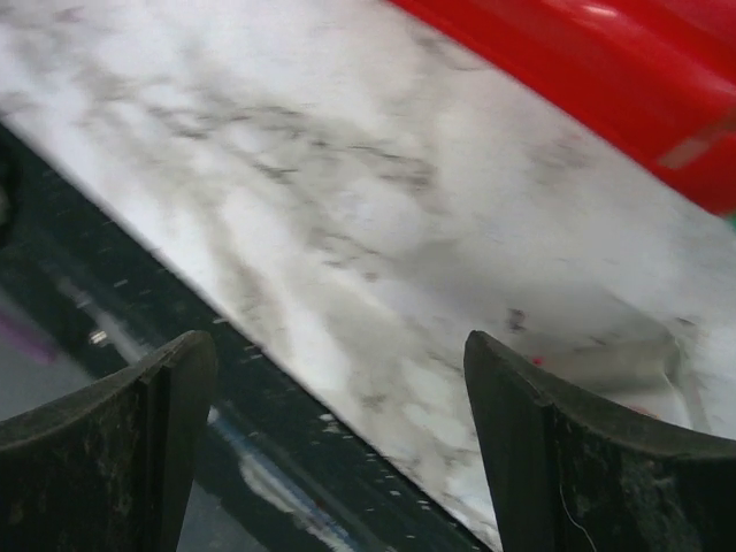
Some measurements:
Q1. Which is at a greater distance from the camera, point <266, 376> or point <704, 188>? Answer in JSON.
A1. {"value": "point <266, 376>"}

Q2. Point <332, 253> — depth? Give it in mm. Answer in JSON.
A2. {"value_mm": 191}

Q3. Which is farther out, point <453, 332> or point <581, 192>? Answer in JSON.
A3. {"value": "point <453, 332>"}

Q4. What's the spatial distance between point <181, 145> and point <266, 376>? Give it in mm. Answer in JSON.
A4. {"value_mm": 111}

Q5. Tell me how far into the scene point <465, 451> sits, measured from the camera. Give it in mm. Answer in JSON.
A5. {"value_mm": 196}

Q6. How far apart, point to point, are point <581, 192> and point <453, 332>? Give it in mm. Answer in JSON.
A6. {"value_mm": 65}

